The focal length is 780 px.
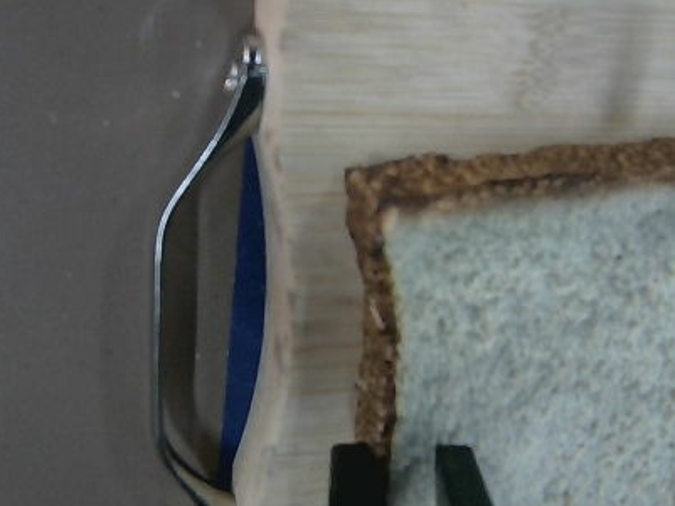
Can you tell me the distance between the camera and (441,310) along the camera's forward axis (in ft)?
0.453

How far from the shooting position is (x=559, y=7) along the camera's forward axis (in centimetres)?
13.7

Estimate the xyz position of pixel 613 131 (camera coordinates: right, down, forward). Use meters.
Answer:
(0.054, -0.024, 0.151)

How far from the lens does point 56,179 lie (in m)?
0.139

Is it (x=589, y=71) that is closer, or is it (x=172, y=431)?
(x=589, y=71)

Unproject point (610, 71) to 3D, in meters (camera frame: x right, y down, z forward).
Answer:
(0.051, -0.034, 0.145)

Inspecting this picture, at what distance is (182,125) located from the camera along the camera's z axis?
14.0 centimetres

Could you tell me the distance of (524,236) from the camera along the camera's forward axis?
138mm

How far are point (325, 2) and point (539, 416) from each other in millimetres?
92

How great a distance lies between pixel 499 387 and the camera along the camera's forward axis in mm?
152

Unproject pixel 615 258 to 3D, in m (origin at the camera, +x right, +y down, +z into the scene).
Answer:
(0.052, 0.001, 0.147)

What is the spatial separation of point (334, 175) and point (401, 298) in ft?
0.082

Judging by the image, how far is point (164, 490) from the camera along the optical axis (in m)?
0.175

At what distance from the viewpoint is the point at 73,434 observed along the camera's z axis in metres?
0.162

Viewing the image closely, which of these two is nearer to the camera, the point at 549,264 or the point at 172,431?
the point at 549,264

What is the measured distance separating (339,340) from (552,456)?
53 mm

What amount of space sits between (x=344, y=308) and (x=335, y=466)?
3.0 cm

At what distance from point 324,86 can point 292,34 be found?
10mm

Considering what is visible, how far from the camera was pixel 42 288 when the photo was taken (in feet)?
0.481

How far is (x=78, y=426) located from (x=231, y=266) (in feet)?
0.150
